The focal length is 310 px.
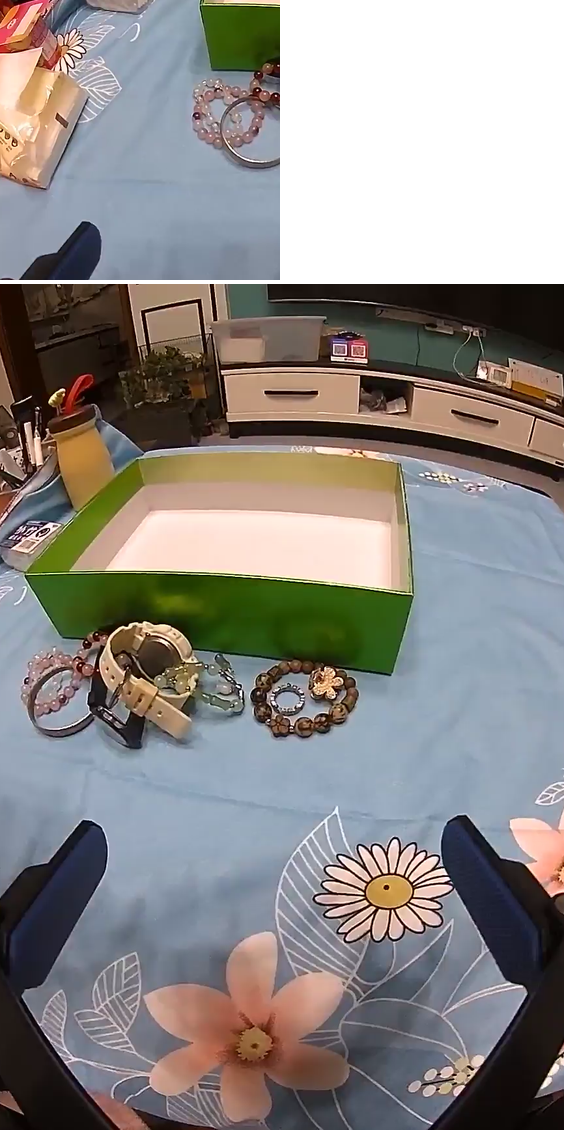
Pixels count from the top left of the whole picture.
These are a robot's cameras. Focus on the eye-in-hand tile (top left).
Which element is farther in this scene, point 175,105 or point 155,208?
point 175,105

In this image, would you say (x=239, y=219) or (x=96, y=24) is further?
(x=96, y=24)

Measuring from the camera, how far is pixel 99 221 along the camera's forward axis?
22.7 centimetres

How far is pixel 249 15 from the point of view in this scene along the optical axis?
195 mm

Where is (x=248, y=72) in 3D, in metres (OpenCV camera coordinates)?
(0.092, -0.058, 0.248)

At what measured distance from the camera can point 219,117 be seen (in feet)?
0.773

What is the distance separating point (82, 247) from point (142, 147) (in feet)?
0.491

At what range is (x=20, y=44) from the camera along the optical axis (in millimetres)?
287

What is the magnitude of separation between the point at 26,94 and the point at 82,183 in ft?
0.275

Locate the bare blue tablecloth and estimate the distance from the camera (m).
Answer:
[151, 198], 0.222 m

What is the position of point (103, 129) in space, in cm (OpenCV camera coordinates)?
(-3.1, -0.9, 26.5)

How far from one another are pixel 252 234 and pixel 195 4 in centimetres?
24.5

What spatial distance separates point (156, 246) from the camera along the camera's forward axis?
0.672 feet

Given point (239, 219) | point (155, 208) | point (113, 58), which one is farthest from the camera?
point (113, 58)

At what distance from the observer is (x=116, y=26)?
0.327m

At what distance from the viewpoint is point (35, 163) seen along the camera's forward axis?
239mm

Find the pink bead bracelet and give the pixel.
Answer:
(220, 114)

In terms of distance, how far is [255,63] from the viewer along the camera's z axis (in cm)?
23.7
